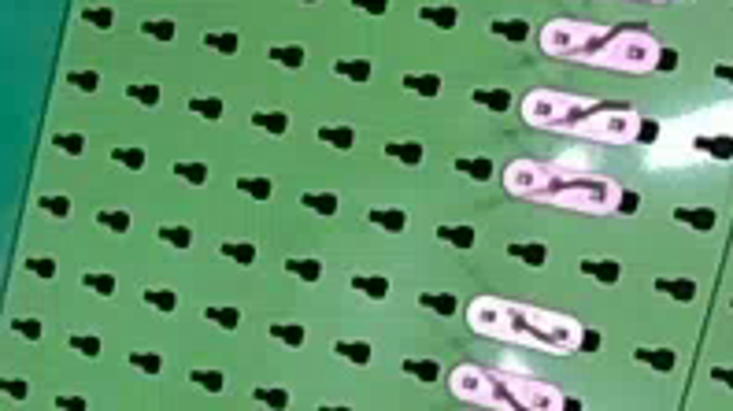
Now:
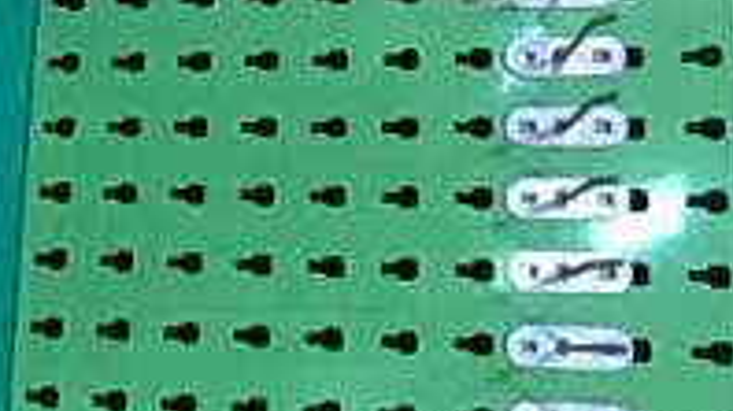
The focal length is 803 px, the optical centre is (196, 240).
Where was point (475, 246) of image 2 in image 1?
[516, 6]
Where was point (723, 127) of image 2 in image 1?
out of view
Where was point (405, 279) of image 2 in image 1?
[441, 31]
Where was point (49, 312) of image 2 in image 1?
[102, 4]
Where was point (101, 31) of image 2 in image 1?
out of view
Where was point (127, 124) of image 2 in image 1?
out of view
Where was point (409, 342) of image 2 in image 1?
[430, 90]
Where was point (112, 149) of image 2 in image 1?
out of view
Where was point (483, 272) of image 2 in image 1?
[517, 34]
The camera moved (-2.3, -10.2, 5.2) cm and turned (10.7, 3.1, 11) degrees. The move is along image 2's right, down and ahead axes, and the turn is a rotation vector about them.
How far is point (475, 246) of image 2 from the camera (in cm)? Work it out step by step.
Match in image 1: (516, 6)
Lens distortion: small
Corrected for the turn = (516, 6) rotated by (-10.7, -3.1, -11) degrees = (422, 115)
Disparity in y = 115 − 246 = -131 px
Pixels from centre = 115 − 240 = -125 px
Depth = (focal length × move down − pixels from centre × move ahead) / disparity = (803 × (-10.2) − (-125) × 5.2) / (-131) = (-8190.6 − (-650)) / (-131) = -7540.6 / (-131) = 57.6 cm
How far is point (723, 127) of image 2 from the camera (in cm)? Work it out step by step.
Match in image 1: out of view, so can't triangulate
Depth ≈ 55.2 cm
